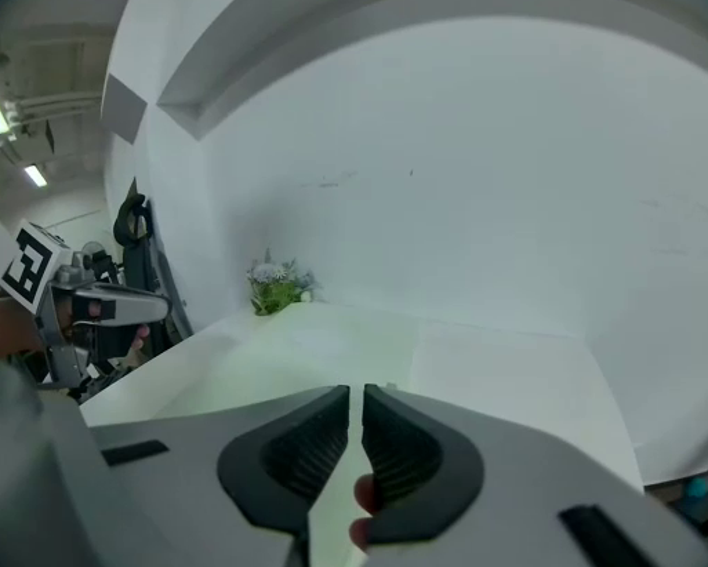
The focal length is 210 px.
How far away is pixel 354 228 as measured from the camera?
1.374ft

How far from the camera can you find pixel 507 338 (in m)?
0.321

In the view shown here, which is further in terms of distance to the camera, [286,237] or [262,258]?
[262,258]

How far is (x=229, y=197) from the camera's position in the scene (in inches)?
23.32

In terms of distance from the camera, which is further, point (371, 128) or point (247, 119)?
point (247, 119)

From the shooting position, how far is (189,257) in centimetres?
65.1

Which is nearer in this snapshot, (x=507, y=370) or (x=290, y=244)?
(x=507, y=370)

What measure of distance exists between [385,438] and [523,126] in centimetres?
40.7

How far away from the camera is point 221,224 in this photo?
66.6 centimetres

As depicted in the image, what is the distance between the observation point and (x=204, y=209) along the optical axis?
0.670m

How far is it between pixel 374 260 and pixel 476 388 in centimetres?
29.1

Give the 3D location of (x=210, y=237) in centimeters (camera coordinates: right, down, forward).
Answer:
(-55.0, -17.4, 70.6)

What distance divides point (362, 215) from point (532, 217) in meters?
0.298

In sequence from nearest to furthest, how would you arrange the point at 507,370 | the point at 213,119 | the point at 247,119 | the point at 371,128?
the point at 507,370 → the point at 371,128 → the point at 247,119 → the point at 213,119

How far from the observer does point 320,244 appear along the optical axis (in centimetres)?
47.4

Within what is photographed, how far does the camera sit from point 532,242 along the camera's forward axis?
10.51 inches

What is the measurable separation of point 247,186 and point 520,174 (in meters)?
0.636

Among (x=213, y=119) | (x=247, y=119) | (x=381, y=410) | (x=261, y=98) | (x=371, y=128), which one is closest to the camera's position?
(x=381, y=410)

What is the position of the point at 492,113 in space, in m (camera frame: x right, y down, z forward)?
(0.207, -0.259, 0.227)

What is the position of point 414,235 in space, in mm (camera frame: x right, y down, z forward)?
(109, -88, 363)

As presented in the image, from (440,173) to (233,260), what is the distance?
2.306 feet

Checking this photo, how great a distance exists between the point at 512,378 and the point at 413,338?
0.536 feet

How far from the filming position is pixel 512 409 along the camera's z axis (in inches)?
7.87
